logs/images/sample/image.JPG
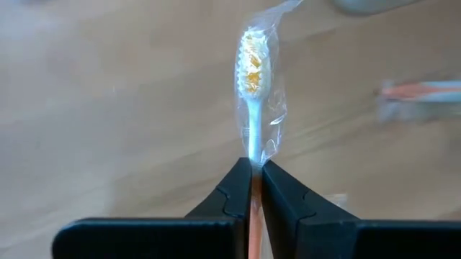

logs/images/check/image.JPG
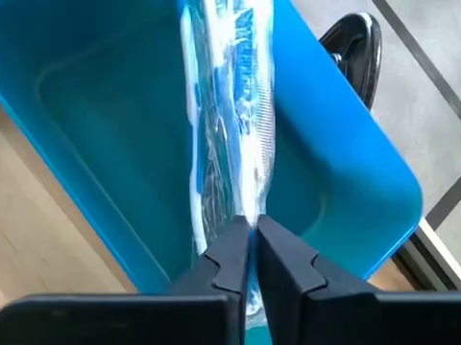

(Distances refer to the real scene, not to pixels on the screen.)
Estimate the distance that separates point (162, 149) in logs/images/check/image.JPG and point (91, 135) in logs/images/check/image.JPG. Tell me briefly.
I'd say 3.9 centimetres.
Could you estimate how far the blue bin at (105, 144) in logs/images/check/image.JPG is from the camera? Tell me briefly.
Approximately 16.9 centimetres.
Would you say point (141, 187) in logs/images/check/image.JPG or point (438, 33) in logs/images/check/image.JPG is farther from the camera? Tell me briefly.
Point (438, 33) in logs/images/check/image.JPG is farther.
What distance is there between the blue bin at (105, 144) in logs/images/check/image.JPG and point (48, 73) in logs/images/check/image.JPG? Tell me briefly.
Just about 4.9 centimetres.
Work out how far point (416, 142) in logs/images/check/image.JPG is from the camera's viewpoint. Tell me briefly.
Maybe 136.6 centimetres.
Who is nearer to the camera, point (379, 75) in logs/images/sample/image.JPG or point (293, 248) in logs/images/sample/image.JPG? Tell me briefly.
Point (293, 248) in logs/images/sample/image.JPG is in front.
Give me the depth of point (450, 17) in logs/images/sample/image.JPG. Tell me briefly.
16.4 centimetres.
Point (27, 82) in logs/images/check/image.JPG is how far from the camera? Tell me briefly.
15.8 centimetres, roughly.
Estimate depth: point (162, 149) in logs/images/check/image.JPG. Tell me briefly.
Close to 17.7 centimetres.
